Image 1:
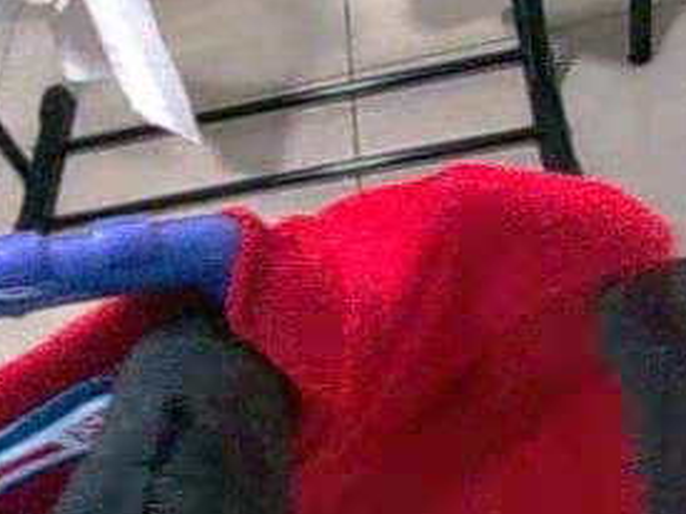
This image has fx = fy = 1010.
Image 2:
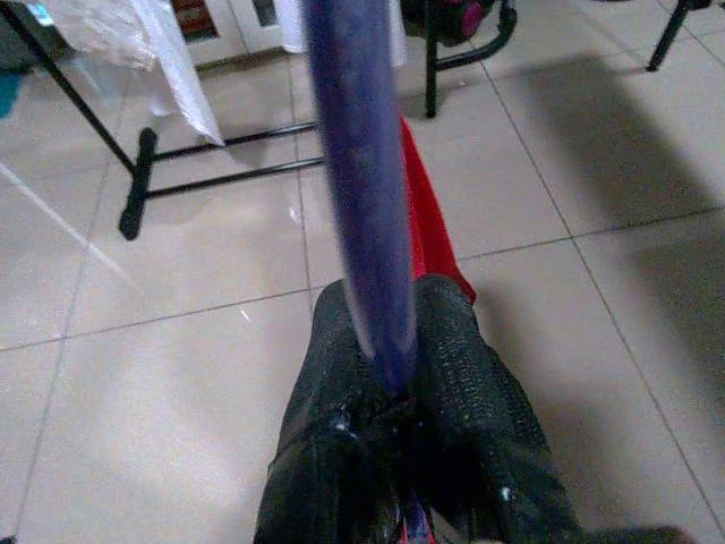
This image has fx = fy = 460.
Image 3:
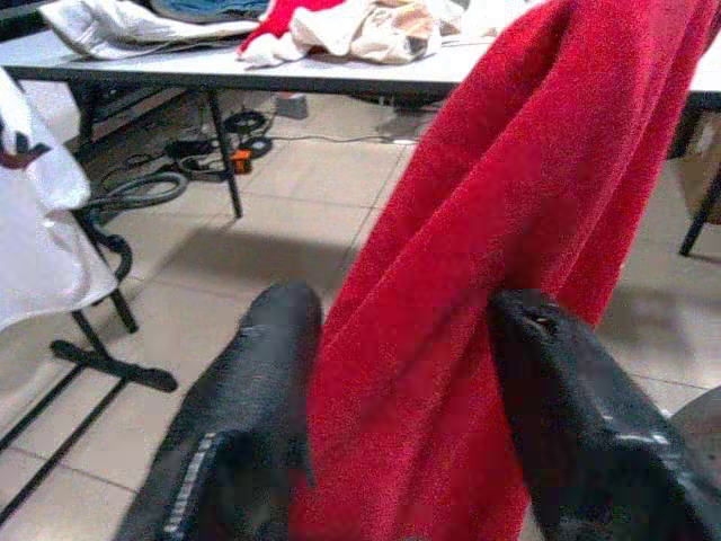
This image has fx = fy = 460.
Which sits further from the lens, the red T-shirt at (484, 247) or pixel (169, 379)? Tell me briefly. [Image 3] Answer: Pixel (169, 379) sits farther back.
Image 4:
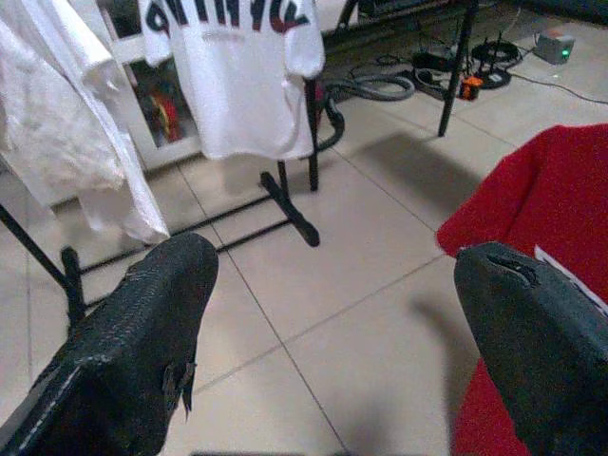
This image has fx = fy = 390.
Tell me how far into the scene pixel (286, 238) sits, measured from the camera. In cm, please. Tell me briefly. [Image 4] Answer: That's 111.3 cm.
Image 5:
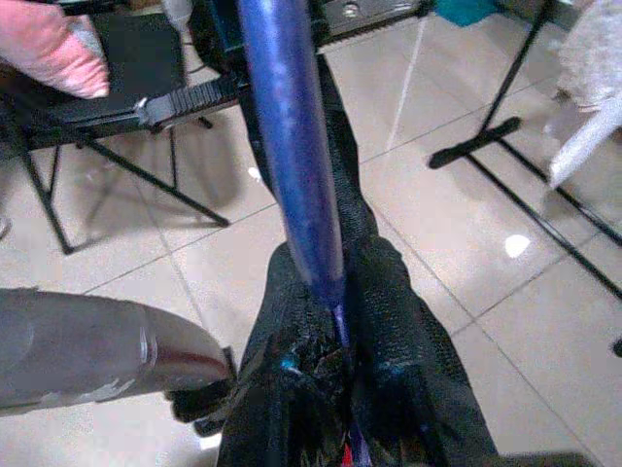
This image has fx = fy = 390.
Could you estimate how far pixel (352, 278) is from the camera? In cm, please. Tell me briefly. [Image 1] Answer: 9.2 cm, roughly.
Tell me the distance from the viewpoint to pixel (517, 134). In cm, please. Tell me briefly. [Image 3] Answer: Somewhere near 8.2 cm.
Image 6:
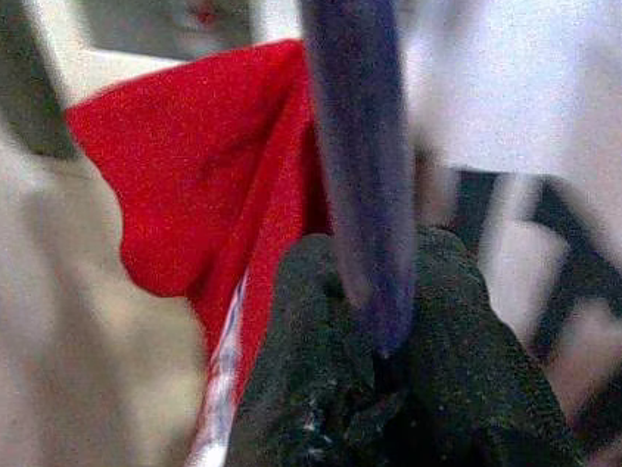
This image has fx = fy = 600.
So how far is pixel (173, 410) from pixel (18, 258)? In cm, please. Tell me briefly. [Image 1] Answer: Around 2.8 cm.
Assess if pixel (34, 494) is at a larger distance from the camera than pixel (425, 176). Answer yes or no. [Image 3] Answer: Yes.
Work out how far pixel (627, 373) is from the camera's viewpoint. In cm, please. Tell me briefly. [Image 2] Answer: Roughly 77.0 cm.
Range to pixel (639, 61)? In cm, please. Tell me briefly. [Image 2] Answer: Looks like 112.1 cm.
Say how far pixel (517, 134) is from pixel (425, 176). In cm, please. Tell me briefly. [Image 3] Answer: 2.5 cm
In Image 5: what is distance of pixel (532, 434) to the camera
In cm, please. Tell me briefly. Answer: Its depth is about 79.1 cm.
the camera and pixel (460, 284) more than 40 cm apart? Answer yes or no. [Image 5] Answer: Yes.
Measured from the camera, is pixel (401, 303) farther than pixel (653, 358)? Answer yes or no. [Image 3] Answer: No.
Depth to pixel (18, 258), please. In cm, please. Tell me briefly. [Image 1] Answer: The camera is 9.4 cm from pixel (18, 258).
